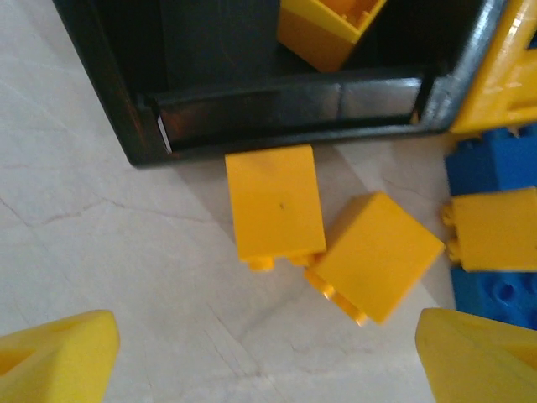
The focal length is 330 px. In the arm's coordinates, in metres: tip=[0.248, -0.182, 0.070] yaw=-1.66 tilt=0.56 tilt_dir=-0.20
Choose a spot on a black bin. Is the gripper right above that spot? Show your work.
Black bin: at (285, 110)
Where the gripper would land: (257, 294)
Offset right in the image ≈ 0.008 m
Offset up in the image ≈ 0.068 m
Image right, in the arm's axes = (cos(yaw), sin(yaw)) = (cos(-1.66), sin(-1.66)) = (-0.089, -0.996)
Image up, in the arm's axes = (-sin(yaw), cos(yaw)) = (0.996, -0.089)
Move = offset right · image right + offset up · image up = 0.008 · (-0.089, -0.996) + 0.068 · (0.996, -0.089) = (0.067, -0.014) m
Target = tip + move = (0.248, -0.182) + (0.067, -0.014) = (0.315, -0.196) m
Distance to move = √(0.067² + (-0.014)²) = 0.068 m
Lined up (within 0.02 m)? 0.068 ≥ 0.02, so no
